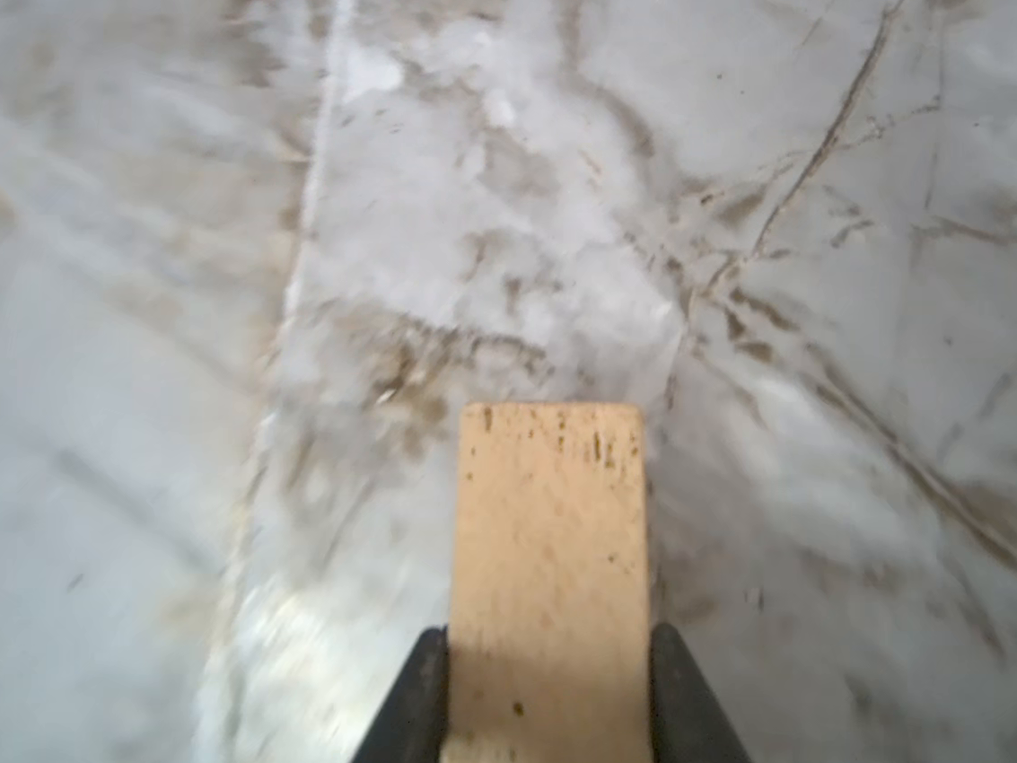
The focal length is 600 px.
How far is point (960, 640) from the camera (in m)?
0.12
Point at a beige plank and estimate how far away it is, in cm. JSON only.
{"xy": [547, 750], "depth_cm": 8.2}
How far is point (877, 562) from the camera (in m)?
0.13
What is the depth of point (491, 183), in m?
0.15
